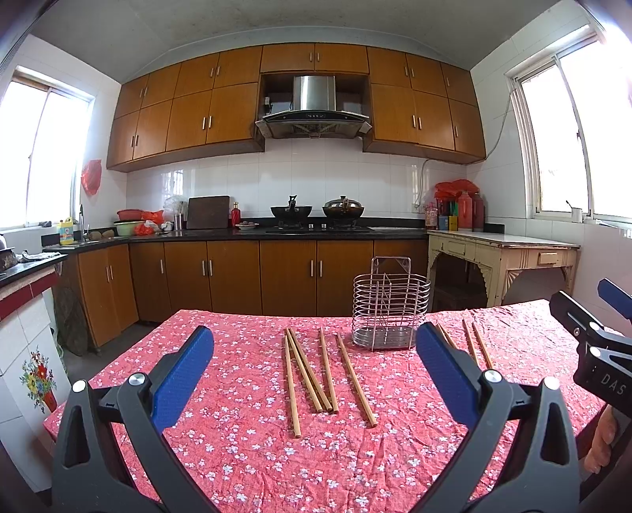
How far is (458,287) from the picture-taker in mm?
1356

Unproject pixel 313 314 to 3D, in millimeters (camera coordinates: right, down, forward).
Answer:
(-14, 402, 1657)

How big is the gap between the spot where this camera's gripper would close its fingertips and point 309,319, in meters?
0.461

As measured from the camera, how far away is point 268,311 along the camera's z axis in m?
1.646

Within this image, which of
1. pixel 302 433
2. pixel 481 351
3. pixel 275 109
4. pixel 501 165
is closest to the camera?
pixel 302 433

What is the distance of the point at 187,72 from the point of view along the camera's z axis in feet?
4.939

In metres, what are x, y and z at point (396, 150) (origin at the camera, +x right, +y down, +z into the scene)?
(0.698, -0.920, 1.886)

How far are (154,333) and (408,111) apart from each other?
2.106 meters

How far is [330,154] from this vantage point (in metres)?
2.032

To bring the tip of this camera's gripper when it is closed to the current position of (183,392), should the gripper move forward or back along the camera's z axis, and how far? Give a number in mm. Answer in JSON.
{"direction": "back", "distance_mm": 56}

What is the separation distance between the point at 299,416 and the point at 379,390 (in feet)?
0.406

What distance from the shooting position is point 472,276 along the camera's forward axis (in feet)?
5.174

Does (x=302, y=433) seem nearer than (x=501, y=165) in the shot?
Yes

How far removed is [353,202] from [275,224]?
0.718 m

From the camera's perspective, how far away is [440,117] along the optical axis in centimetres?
162.7

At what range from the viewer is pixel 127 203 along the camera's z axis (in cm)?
204.8

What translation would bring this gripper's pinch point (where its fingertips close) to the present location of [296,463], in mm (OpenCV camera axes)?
(-20, 182, 56)

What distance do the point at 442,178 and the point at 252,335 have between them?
2307mm

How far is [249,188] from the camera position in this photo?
2.059 metres

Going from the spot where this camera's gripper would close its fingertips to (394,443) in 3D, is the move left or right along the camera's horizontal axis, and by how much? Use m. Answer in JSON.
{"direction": "right", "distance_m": 0.090}

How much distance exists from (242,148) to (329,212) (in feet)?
3.021

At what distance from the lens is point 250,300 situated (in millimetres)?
1630

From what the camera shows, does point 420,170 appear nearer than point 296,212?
No

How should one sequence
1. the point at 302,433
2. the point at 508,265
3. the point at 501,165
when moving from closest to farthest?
the point at 302,433 → the point at 508,265 → the point at 501,165

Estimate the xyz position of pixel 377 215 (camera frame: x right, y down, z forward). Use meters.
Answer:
(0.554, -0.371, 2.119)

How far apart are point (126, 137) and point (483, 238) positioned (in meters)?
2.836

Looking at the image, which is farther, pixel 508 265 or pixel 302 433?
pixel 508 265
